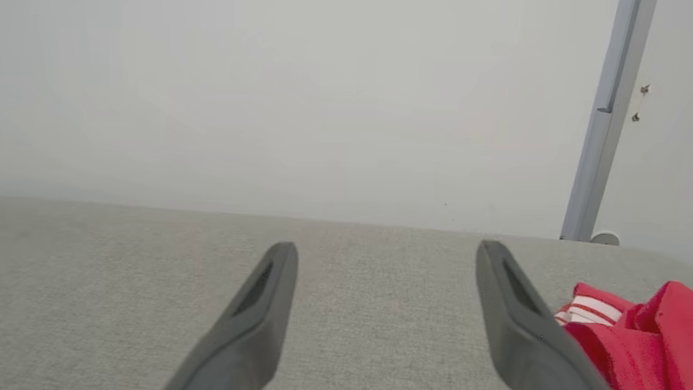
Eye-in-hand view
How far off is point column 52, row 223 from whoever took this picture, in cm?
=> 44.7 centimeters
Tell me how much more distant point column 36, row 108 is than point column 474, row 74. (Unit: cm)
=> 8.4 centimeters
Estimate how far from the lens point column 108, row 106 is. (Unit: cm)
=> 59.9 centimeters
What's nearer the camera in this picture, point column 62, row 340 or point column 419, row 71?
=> point column 62, row 340
